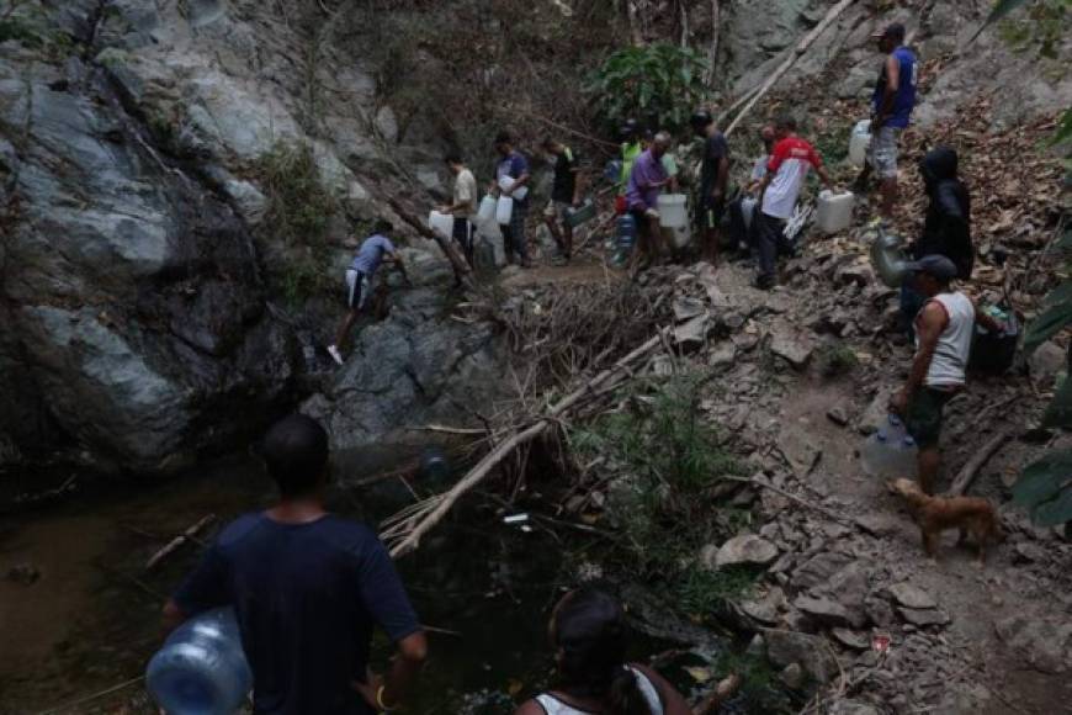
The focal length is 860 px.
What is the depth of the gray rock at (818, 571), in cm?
527.1
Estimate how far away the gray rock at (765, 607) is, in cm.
521.9
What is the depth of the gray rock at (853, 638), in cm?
479.3
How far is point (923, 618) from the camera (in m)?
4.711
